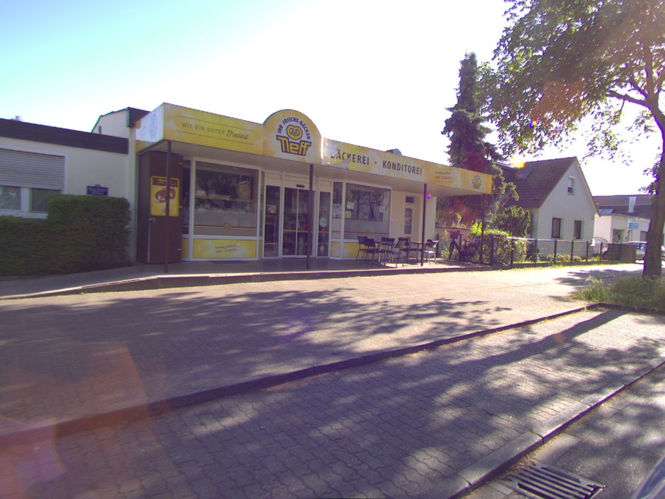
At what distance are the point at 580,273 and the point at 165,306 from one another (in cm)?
1500

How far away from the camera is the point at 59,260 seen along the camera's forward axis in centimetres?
841

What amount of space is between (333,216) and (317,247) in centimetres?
214

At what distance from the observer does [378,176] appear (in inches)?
525

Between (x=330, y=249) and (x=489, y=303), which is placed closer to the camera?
(x=489, y=303)

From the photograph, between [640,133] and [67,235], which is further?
[640,133]

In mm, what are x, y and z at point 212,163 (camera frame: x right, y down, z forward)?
(-3369, -2338, 11753)

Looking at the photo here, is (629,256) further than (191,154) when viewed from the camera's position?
Yes

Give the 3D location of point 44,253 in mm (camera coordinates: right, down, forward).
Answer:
(-5559, 73, 8205)

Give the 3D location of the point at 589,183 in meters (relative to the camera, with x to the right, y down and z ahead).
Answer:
(17.45, -4.31, 27.26)

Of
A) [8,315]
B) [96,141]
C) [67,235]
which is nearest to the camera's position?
[8,315]

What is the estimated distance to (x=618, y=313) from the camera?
8.24 meters

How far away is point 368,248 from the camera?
12.7m

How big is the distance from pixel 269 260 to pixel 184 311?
17.3ft

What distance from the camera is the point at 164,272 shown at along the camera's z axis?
321 inches

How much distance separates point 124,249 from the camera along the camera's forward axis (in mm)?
10409

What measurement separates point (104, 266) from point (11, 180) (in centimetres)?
255

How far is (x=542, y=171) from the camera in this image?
85.0ft

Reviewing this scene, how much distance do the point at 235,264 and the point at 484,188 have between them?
32.6ft

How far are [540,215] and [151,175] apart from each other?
69.8 feet

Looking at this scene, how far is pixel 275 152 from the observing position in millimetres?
9847

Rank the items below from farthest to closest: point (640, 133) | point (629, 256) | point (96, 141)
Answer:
point (629, 256) > point (640, 133) > point (96, 141)

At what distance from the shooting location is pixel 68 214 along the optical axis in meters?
8.34
